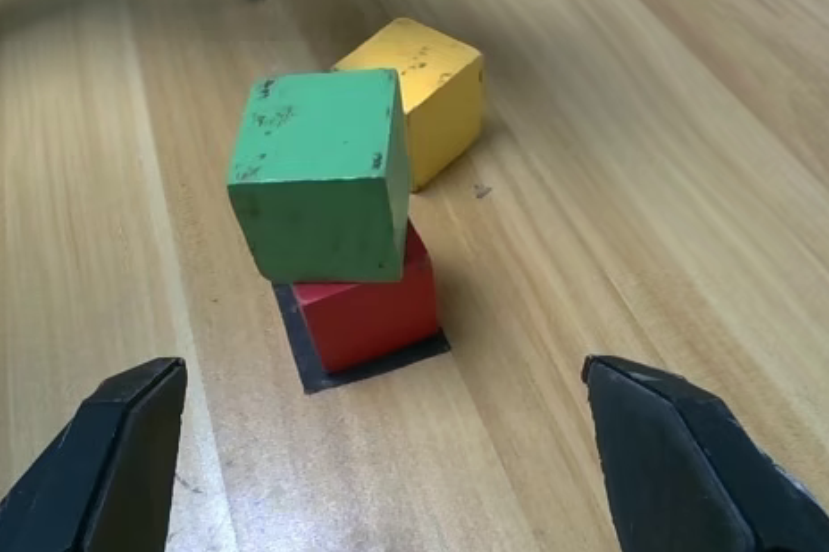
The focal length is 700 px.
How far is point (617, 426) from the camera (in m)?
0.113
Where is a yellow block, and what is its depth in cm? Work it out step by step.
Location: (427, 92)
Edges: (386, 26), (465, 150)
Size in pixels = √((465 − 386)² + (150 − 26)²) = 147 px
True size ≈ 5.4 cm
Distance from the camera = focal length × true size ÷ size in pixels = 700 × 5.4 ÷ 147 = 25.7 cm
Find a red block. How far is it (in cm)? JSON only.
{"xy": [365, 311], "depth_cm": 21.0}
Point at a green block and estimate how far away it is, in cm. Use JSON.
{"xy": [317, 172], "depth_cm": 17.0}
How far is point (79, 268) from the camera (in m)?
0.270
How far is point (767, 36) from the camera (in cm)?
27.5
